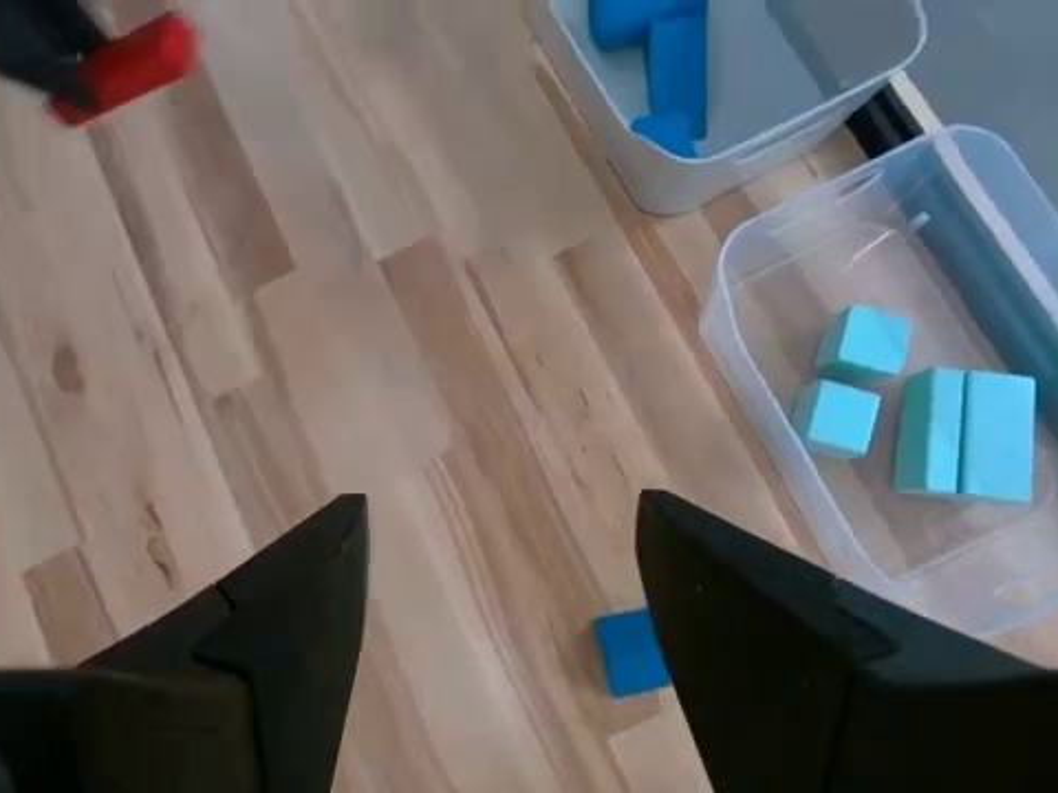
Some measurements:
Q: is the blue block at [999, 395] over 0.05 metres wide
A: no
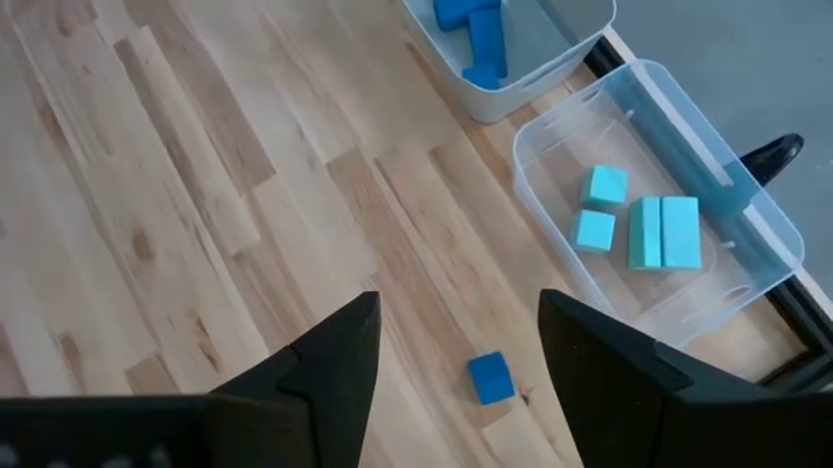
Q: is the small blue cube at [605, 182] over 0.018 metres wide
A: yes
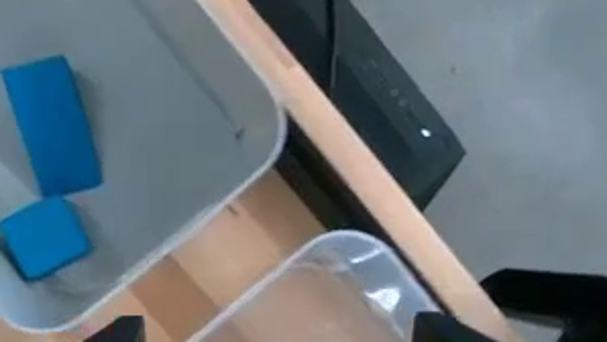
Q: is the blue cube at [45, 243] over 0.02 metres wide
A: yes
